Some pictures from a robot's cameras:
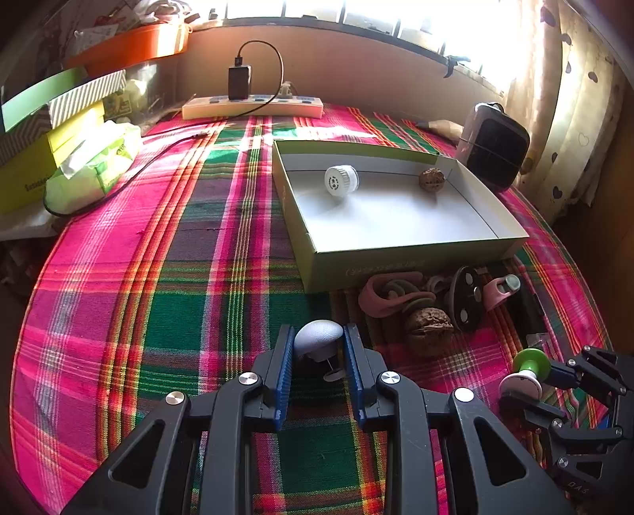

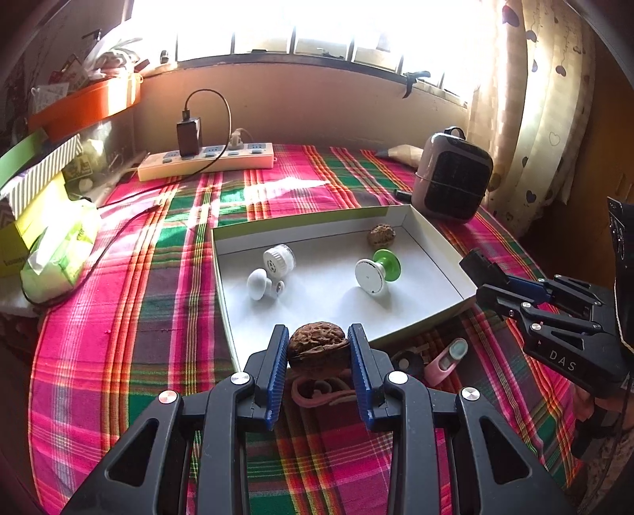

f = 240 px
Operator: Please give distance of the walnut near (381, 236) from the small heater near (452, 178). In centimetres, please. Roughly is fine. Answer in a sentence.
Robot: The 3D distance between the walnut near (381, 236) and the small heater near (452, 178) comes to 16 centimetres.
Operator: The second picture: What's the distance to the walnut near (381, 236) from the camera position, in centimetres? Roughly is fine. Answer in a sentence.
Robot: Along the camera's viewing axis, the walnut near (381, 236) is 25 centimetres out.
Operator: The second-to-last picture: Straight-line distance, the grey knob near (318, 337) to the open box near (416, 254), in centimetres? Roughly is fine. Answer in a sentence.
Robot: The grey knob near (318, 337) and the open box near (416, 254) are 8 centimetres apart.
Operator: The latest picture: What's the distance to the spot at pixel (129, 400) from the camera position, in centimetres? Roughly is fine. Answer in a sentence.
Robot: The spot at pixel (129, 400) is at a depth of 12 centimetres.
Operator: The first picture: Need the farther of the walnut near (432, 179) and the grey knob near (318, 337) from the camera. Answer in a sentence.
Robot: Between the walnut near (432, 179) and the grey knob near (318, 337), the object deeper in the scene is the walnut.
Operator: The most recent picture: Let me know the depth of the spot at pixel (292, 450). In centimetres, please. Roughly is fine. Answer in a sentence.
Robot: In camera coordinates, the spot at pixel (292, 450) has a depth of 13 centimetres.
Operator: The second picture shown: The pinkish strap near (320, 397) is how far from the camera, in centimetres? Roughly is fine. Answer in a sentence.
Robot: In camera coordinates, the pinkish strap near (320, 397) has a depth of 14 centimetres.
